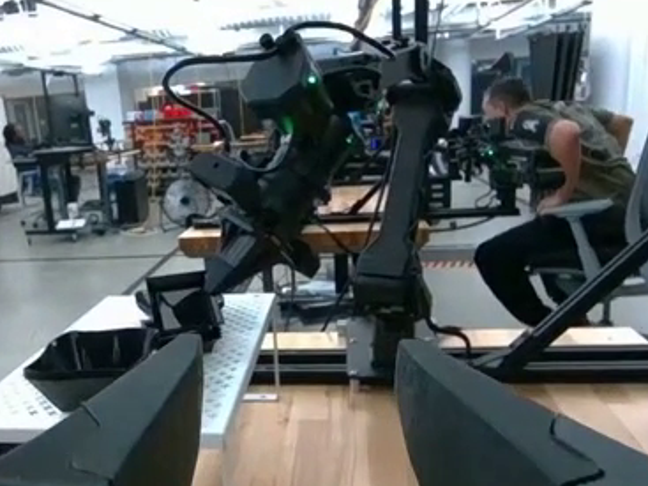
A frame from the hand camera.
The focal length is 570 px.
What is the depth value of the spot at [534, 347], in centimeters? 73.2 cm
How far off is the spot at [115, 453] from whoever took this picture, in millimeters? 59 mm
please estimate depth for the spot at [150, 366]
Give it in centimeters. 8.7 cm
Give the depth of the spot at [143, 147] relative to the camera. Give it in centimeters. 529.2 cm
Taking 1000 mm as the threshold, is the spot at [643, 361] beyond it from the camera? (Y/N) N
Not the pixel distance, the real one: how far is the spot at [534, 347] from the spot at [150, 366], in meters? 0.713 m
